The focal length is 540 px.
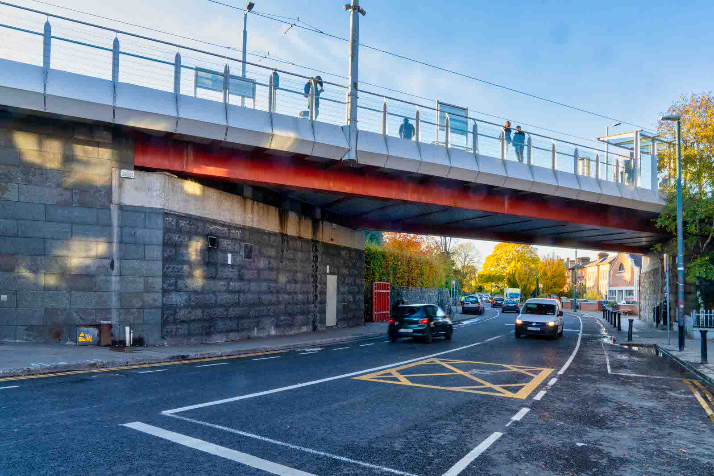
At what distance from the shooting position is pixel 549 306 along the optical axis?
2441cm

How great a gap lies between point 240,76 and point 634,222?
22.5m

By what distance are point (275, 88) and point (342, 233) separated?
37.1 ft

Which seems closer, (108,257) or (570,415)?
(570,415)

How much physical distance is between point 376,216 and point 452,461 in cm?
2311

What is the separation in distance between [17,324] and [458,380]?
1115cm

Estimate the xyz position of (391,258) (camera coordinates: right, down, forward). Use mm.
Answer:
(2359, 1418, 37312)

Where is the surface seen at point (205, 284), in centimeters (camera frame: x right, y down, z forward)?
(-487, 150, 1734)

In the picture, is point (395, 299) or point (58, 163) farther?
point (395, 299)

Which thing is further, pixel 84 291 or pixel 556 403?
pixel 84 291

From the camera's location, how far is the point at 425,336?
19859 millimetres

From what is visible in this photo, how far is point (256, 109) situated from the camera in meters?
16.8

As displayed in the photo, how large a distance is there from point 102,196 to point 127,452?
1111 centimetres

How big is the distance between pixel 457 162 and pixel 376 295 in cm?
1476

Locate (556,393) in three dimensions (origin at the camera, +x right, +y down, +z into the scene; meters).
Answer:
(3.69, 2.88, 9.98)

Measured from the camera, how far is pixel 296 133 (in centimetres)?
1750

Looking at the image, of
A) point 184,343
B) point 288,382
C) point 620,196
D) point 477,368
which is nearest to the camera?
point 288,382

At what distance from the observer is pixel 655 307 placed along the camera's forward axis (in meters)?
33.4

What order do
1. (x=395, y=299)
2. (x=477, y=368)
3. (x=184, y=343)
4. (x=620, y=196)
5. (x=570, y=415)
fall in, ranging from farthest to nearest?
(x=395, y=299) → (x=620, y=196) → (x=184, y=343) → (x=477, y=368) → (x=570, y=415)

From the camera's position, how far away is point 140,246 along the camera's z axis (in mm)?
15484

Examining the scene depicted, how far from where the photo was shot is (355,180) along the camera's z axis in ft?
67.1

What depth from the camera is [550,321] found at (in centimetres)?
2294

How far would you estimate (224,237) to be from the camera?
18.2m
